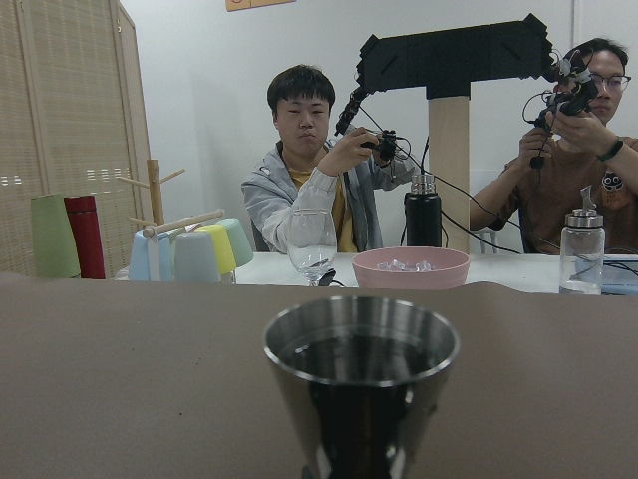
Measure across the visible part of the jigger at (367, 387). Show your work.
Actual span ≈ 6.6 cm
Edges: (279, 387), (441, 387)
Span in pixels = 441 − 279 = 162 px
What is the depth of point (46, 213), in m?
0.802
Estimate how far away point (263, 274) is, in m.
1.123
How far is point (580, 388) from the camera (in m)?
0.327
